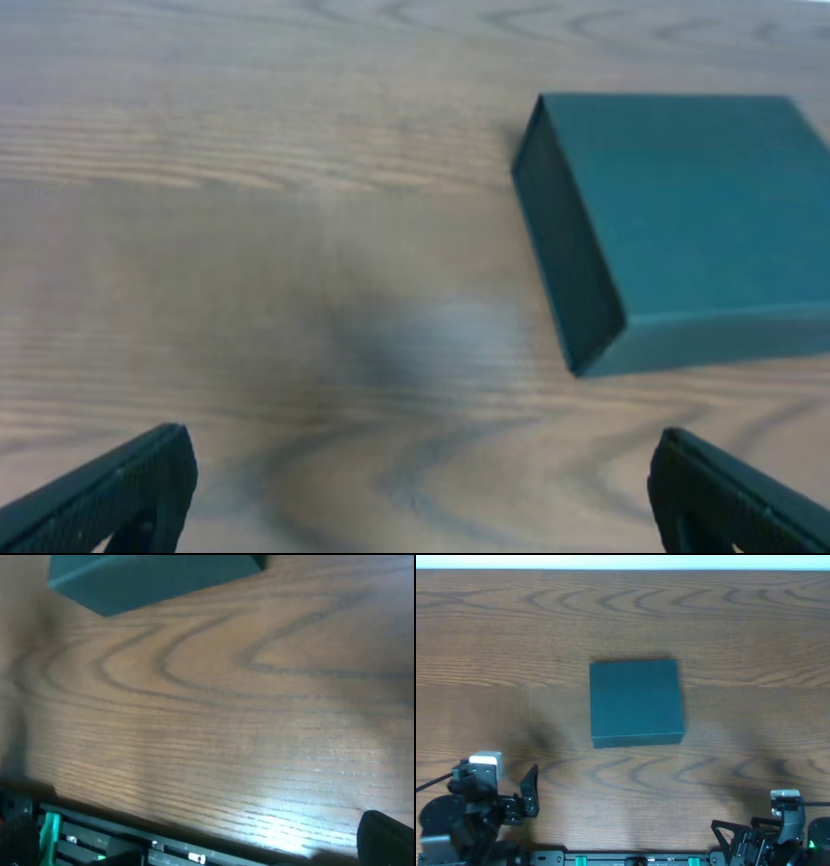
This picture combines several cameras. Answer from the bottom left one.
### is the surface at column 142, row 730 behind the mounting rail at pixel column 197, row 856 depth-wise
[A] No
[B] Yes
[B]

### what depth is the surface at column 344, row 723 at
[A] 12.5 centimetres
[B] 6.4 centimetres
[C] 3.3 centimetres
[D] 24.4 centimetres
[D]

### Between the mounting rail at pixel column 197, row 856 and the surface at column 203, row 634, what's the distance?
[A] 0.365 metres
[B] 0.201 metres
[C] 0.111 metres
[B]

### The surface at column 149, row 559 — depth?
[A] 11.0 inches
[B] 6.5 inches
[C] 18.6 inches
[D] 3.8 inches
[A]

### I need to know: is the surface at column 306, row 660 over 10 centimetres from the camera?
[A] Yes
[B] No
[A]

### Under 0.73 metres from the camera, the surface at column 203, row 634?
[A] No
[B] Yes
[B]

